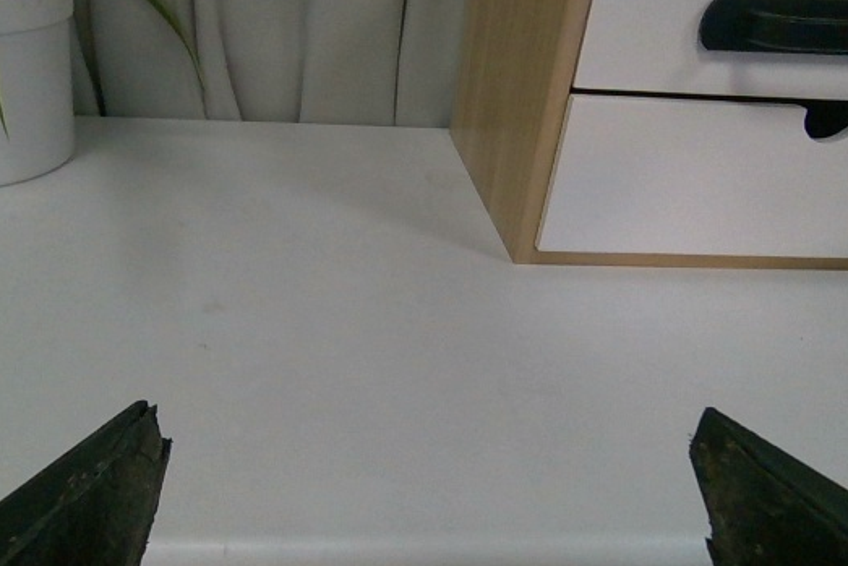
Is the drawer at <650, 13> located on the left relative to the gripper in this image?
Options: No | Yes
No

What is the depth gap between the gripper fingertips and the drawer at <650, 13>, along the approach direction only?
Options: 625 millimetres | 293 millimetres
293 millimetres

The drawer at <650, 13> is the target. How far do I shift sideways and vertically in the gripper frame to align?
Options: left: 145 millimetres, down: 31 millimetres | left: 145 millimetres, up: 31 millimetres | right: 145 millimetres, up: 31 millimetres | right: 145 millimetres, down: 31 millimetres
right: 145 millimetres, up: 31 millimetres

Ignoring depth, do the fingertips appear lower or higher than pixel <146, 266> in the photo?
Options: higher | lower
lower

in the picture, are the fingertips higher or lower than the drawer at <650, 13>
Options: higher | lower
lower

